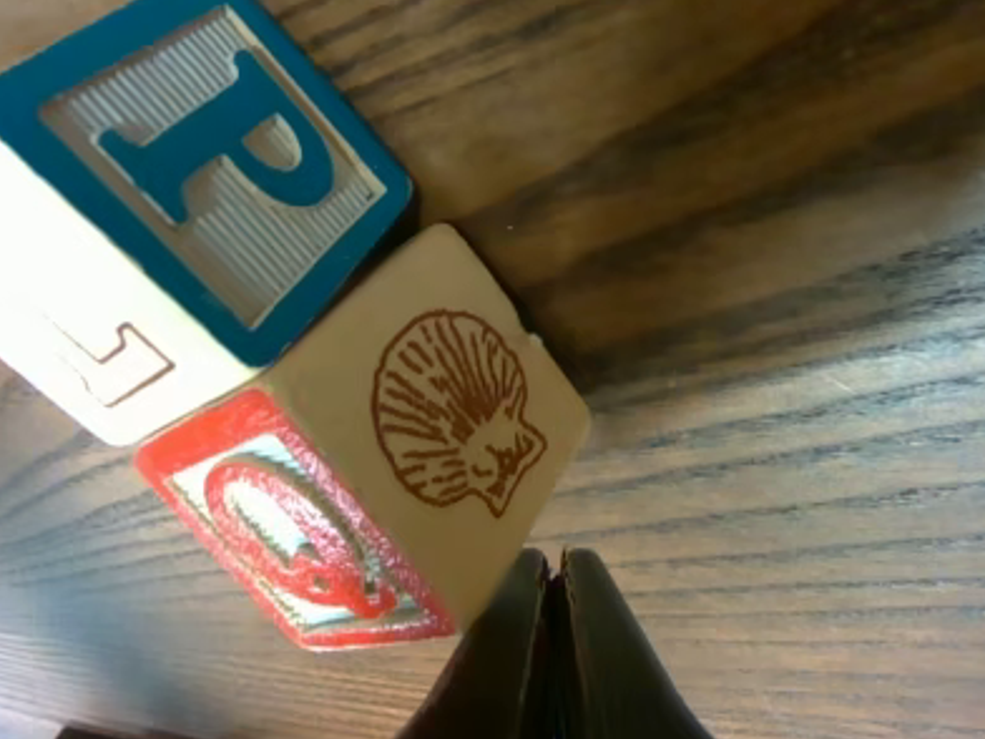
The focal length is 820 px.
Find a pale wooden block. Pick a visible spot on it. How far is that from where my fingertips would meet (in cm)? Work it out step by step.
Where the fingertips would meet: at (546, 592), depth ~ 9.5 cm
Pale wooden block: at (358, 481), depth ~ 7.4 cm
Forward = object depth - fingertip depth = 7.4 - 9.5 = -2.1 cm
Right of the fingertips ~ -1.7 cm
Down from the fingertips ~ -1.8 cm
Straight-line distance = sqrt(forward**2 + right**2 + down**2) = sqrt((-2.1)**2 + (-1.7)**2 + (-1.8)**2) = 3.2 cm
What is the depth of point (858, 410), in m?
0.088
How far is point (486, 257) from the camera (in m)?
0.092
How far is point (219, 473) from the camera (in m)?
0.080
